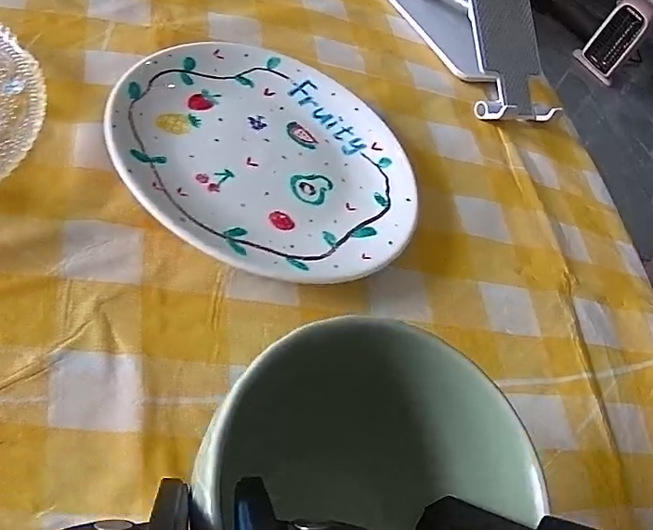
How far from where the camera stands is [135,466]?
0.203 metres

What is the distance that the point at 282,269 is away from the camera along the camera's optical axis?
0.258 meters

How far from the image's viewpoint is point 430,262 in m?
0.314

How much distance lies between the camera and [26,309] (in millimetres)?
218

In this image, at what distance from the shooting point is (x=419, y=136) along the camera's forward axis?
36.8 cm

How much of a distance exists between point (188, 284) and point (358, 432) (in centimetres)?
9.6

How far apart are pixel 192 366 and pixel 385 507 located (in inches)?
3.36

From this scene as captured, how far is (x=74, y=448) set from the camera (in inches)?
7.79

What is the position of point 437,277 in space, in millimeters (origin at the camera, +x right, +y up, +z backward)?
(50, -5, -309)

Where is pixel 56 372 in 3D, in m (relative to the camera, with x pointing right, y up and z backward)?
(-0.087, -0.034, -0.209)

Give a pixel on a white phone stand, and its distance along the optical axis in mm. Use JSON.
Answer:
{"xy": [487, 46], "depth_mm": 403}

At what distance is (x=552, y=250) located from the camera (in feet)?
1.177

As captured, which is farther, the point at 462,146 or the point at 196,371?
the point at 462,146

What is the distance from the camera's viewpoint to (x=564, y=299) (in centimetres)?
33.8

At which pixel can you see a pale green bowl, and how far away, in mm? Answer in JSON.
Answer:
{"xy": [385, 418], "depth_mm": 188}

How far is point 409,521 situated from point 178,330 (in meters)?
0.105

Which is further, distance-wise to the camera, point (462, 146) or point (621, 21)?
point (621, 21)

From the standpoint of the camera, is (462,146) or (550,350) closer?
(550,350)

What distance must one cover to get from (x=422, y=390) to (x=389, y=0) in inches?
13.45
